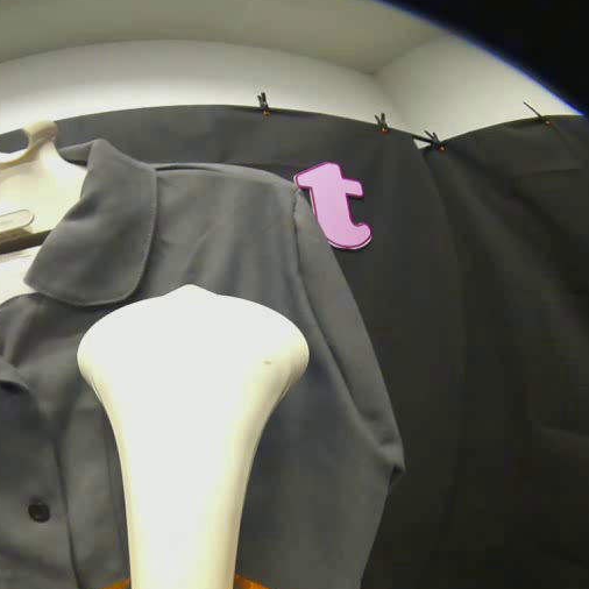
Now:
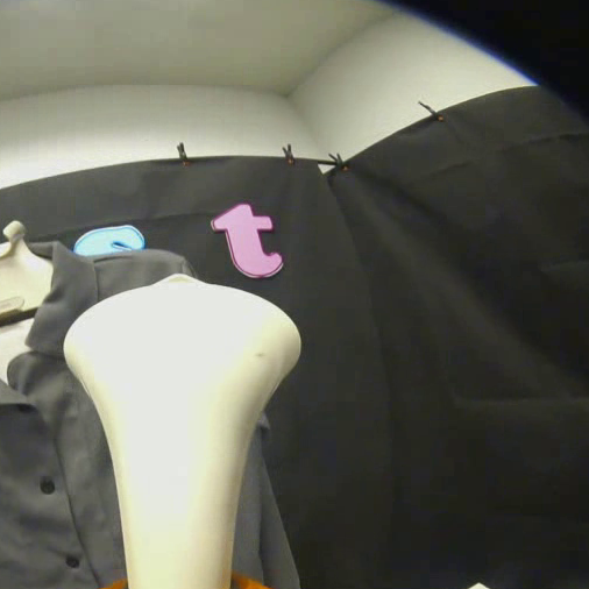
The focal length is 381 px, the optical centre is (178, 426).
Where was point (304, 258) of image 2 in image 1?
[394, 236]
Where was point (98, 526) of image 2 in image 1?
[107, 575]
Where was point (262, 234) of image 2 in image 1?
[350, 200]
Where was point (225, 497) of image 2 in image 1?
moved
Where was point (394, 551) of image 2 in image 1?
[428, 572]
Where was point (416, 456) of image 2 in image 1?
[477, 476]
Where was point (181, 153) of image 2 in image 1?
[261, 102]
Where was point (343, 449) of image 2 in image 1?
[405, 457]
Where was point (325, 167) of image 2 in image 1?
[420, 142]
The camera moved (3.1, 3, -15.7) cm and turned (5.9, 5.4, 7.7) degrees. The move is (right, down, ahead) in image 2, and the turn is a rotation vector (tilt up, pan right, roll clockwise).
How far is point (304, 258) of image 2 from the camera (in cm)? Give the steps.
Match in image 1: (394, 236)
Lens distortion: too large to triangulate
Depth by eye: about 104.2 cm
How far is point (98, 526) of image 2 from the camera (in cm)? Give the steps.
Match in image 1: (107, 575)
Lens distortion: too large to triangulate
Depth by eye: about 38.5 cm
